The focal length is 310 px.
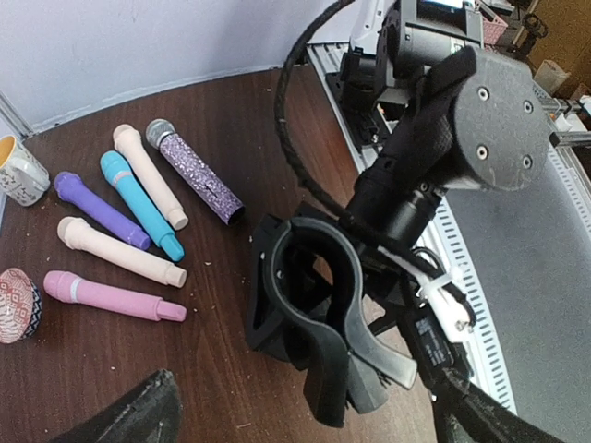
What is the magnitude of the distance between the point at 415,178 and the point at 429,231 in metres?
0.29

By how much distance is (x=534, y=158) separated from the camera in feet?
0.38

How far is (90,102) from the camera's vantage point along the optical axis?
0.57 meters

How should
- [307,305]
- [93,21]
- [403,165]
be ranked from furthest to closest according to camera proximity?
[93,21]
[403,165]
[307,305]

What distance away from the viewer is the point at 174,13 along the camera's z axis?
1.522 ft

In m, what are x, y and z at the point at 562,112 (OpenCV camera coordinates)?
(0.671, -0.308, 0.573)

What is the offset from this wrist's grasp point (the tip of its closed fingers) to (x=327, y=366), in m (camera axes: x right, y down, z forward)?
(0.009, 0.005, 0.032)

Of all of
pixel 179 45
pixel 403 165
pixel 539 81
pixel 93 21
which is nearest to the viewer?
pixel 403 165

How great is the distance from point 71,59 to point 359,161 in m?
0.63

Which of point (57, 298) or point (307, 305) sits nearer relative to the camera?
point (307, 305)

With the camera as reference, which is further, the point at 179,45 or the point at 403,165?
the point at 179,45

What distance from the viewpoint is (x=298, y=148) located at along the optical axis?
1.634 feet

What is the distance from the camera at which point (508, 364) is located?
0.36 metres

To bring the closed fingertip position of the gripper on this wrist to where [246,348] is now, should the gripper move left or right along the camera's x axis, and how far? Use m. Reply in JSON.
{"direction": "left", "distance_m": 0.074}

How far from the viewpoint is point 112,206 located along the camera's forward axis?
444 mm

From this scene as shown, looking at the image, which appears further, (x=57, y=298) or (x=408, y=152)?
(x=57, y=298)

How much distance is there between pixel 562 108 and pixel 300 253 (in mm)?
864

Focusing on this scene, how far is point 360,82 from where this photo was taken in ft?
1.45

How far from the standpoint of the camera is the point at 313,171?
1.574 ft

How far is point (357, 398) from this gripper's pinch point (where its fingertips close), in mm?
47

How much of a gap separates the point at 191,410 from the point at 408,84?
0.42 metres

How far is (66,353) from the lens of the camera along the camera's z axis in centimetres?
34.6

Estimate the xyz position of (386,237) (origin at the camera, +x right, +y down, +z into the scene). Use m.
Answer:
(0.046, 0.004, 0.169)

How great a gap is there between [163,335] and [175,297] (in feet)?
0.18

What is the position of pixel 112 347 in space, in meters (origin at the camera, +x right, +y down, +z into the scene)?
(-0.266, 0.162, 0.357)

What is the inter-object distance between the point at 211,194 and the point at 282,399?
0.941 feet

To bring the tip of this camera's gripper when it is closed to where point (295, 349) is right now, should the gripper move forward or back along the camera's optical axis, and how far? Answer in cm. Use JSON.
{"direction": "forward", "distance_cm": 8.6}
